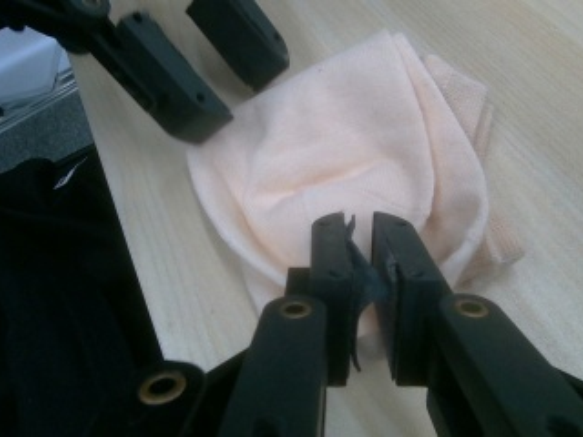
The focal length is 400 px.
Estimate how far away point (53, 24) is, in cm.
11.3
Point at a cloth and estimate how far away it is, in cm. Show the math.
Position in the image: (356, 141)
Endpoints: (225, 238), (488, 129)
Size in pixels = sqrt((488 - 225)^2 + (238 - 129)^2) = 285 px
Physical size ≈ 10.1 cm
Depth = focal length * physical size / size in pixels = 400 * 10.1 / 285 = 14.2 cm
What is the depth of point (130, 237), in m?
0.15
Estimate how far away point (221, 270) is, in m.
0.14
